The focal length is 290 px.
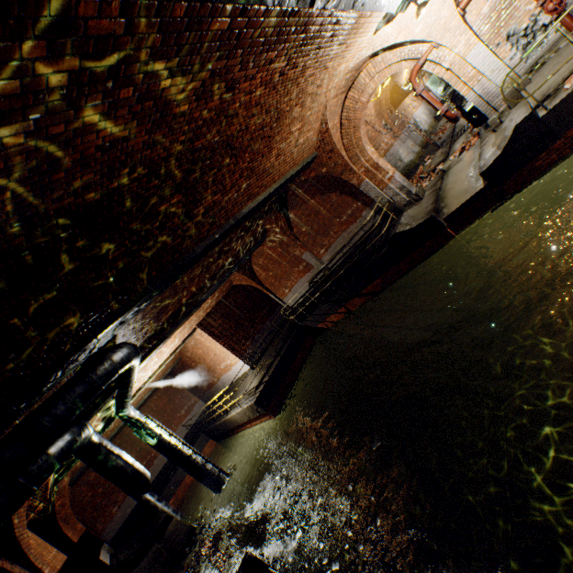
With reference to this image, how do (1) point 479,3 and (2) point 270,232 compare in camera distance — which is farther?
(2) point 270,232

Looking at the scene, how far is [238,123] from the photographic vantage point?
5058 mm

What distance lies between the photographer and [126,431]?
20.5m

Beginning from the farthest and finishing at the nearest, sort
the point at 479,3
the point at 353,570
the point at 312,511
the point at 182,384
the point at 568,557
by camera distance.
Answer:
the point at 182,384 → the point at 312,511 → the point at 353,570 → the point at 479,3 → the point at 568,557

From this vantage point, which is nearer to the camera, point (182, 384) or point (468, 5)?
point (468, 5)

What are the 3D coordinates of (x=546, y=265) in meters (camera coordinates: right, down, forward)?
(8.26, -0.65, 9.23)

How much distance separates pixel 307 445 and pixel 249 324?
7.21 meters

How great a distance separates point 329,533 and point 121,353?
10.7 metres

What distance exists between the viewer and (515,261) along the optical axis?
9561mm

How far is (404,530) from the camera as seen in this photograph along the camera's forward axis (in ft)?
29.1

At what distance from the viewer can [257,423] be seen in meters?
14.6

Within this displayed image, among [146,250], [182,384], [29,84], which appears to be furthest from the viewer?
[182,384]

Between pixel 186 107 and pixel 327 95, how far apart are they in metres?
6.76

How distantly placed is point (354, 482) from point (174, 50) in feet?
46.1

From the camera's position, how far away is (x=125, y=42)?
2.14 m

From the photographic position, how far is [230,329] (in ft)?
55.3

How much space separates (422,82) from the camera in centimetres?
2626

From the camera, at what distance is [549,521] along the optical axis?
248 inches

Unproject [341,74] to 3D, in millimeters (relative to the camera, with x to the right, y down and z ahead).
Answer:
(1571, -6054, 8429)

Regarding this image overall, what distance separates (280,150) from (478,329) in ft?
31.5

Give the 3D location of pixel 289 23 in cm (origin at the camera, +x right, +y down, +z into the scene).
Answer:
(4, -336, 378)

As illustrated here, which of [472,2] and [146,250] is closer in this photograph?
[146,250]

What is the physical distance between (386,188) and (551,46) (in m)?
5.65
